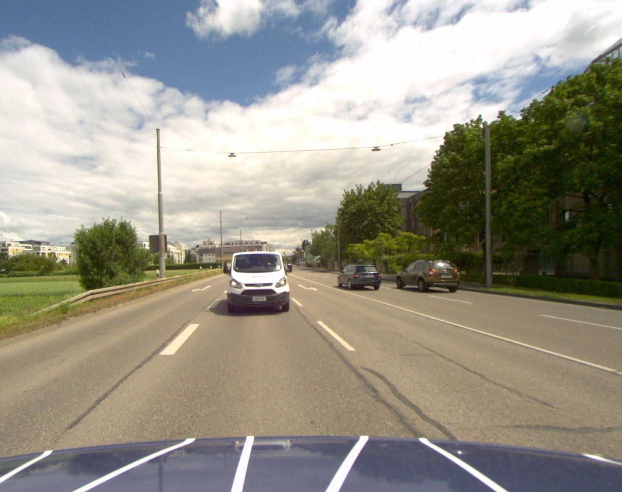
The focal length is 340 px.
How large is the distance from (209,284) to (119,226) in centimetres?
1232

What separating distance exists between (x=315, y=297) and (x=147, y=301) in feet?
25.2

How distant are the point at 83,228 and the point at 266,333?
36.0 ft

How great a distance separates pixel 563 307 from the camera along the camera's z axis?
1369 centimetres

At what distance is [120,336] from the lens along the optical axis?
7.19 meters

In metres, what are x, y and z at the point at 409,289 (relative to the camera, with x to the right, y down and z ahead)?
(5.21, 2.46, 19.93)

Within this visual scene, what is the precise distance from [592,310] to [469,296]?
4.99 metres

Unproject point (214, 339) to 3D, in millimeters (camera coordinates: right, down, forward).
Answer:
(-2216, 2104, 7276)

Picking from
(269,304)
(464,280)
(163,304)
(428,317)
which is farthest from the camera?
(464,280)

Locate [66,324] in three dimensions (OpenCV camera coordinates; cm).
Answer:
(-642, 204, 776)

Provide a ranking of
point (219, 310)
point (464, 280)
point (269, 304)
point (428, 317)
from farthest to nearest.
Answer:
1. point (464, 280)
2. point (219, 310)
3. point (428, 317)
4. point (269, 304)

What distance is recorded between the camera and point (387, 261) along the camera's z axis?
1816 inches

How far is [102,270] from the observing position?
1276 centimetres

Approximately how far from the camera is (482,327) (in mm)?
9069

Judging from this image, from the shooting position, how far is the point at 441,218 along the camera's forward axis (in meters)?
28.4

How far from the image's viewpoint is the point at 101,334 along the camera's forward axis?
24.0ft

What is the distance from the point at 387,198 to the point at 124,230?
49481mm

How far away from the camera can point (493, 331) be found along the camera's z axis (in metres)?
8.66

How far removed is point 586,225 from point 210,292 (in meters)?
20.4

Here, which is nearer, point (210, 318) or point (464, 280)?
point (210, 318)

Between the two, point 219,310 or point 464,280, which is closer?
point 219,310

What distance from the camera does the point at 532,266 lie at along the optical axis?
111 ft

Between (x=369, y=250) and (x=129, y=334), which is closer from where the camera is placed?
(x=129, y=334)
